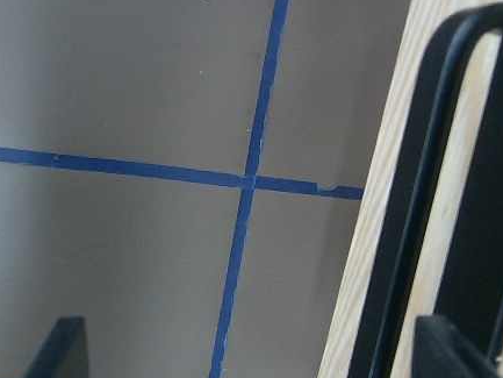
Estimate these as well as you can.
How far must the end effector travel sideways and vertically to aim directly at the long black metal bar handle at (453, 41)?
right 4.8 centimetres; up 8.1 centimetres
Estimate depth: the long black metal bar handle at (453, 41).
approximately 13.0 centimetres
